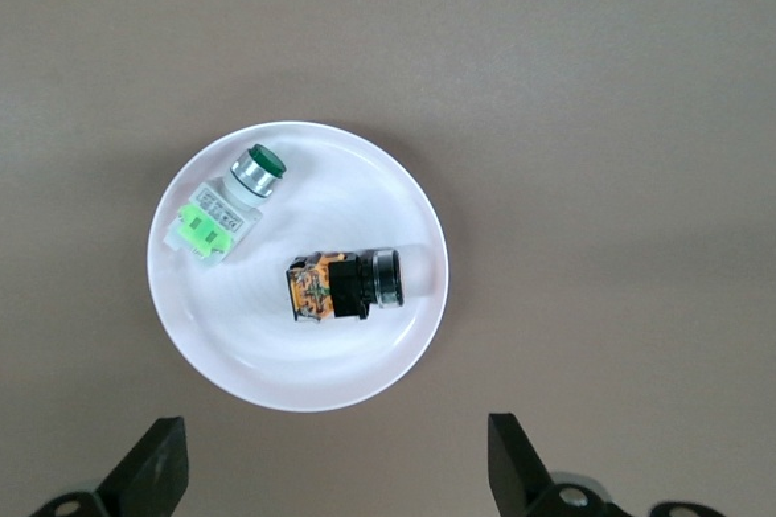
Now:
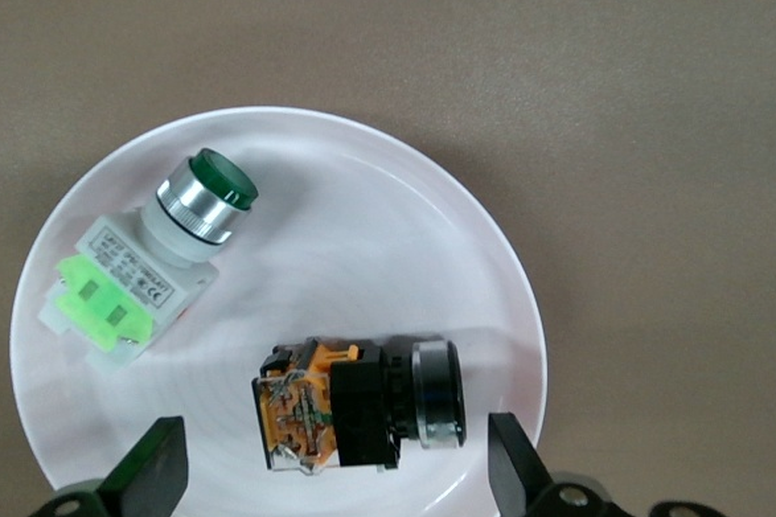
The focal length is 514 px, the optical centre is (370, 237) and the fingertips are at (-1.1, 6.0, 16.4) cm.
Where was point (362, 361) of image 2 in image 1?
[346, 261]
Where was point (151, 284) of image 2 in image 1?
[230, 219]
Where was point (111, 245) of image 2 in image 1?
[208, 198]
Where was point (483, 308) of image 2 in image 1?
[415, 233]
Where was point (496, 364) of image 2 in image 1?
[422, 265]
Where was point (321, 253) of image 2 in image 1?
[323, 202]
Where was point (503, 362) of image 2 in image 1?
[426, 264]
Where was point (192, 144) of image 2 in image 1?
[248, 141]
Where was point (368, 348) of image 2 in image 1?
[349, 255]
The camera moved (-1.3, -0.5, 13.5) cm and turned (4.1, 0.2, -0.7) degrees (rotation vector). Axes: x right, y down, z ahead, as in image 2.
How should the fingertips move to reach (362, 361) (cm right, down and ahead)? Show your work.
Same point in image 1: (346, 261)
Lens distortion: small
With the camera's turn undone = (346, 261) rotated by (-4.1, -0.2, 0.7) degrees = (344, 298)
Shift in y = 298 − 361 = -63 px
Pixels from centre = 298 − 237 = 61 px
Depth = (focal length × move down − pixels from centre × move ahead) / shift = (514 × (-0.5) − 61 × 13.5) / (-63) = (-257 − 823.5) / (-63) = -1080.5 / (-63) = 17.2 cm
Right of the camera = (x − centre x) × depth / focal length = (362 − 370) × 17.2 / 514 = -0.3 cm
Down from the camera = (y − centre y) × depth / focal length = (361 − 237) × 17.2 / 514 = 4.1 cm
Offset = (right, down, depth) − fingertips = (-0.3, 4.1, 17.2) − (-1.1, 6.0, 16.4) = (0.8, -1.9, 0.8) cm
Between the fingers? maybe
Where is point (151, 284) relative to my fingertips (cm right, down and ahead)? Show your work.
Same point in image 1: (230, 219)
Lens distortion: small
With the camera's turn undone = (230, 219) rotated by (-4.1, -0.2, 0.7) degrees = (228, 254)
Shift in x = 228 − 151 = 77 px
Pixels from centre = 228 − 370 = -142 px
Depth = (focal length × move right − pixels from centre × move ahead) / shift = (514 × (-1.3) − (-142) × 13.5) / 77 = (-668.2 − (-1917)) / 77 = 1248.8 / 77 = 16.2 cm
Right of the camera = (x − centre x) × depth / focal length = (151 − 370) × 16.2 / 514 = -6.9 cm
Down from the camera = (y − centre y) × depth / focal length = (284 − 237) × 16.2 / 514 = 1.5 cm
Offset = (right, down, depth) − fingertips = (-6.9, 1.5, 16.2) − (-1.1, 6.0, 16.4) = (-5.8, -4.5, -0.2) cm
Between the fingers? no
